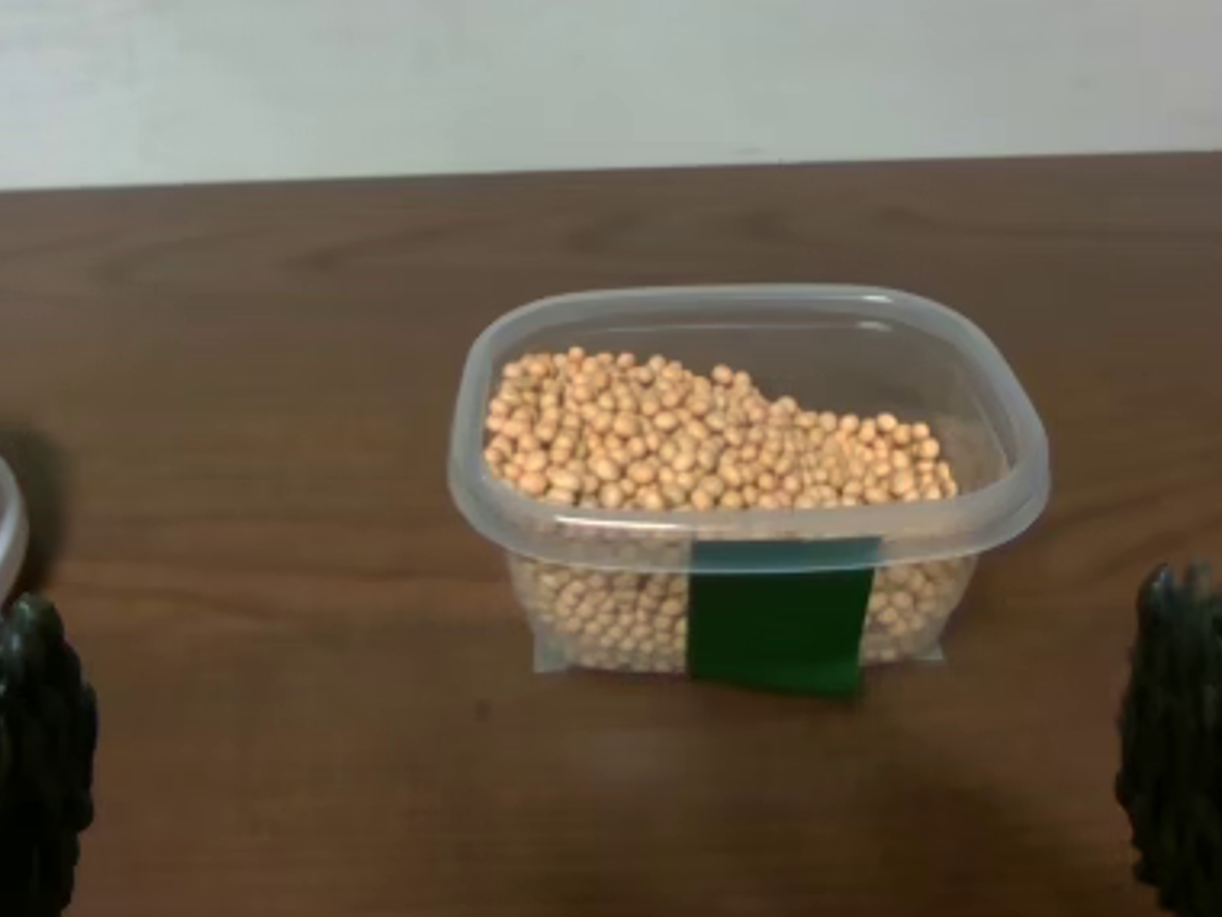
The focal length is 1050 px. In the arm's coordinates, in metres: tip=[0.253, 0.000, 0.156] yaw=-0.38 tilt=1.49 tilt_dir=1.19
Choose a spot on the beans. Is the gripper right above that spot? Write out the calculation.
Beans: pixel (715, 442)
Where the gripper would land: below the image
Error right in the image ≈ 0.031 m
Error up in the image ≈ 0.175 m
Image right, in the arm's axes = (cos(yaw), sin(yaw)) = (cos(-0.38), sin(-0.38)) = (0.929, -0.371)
Image up, in the arm's axes = (-sin(yaw), cos(yaw)) = (0.371, 0.929)
Move = error right * image right + error up * image up = 0.031 * (0.929, -0.371) + 0.175 * (0.371, 0.929) = (0.094, 0.151) m
New position = tip + move = (0.253, 0.000) + (0.094, 0.151) = (0.347, 0.151) m
Length of the move = sqrt(0.094^2 + 0.151^2) = 0.178 m
Lined up (within 0.02 m)? 0.178 >= 0.02, so no
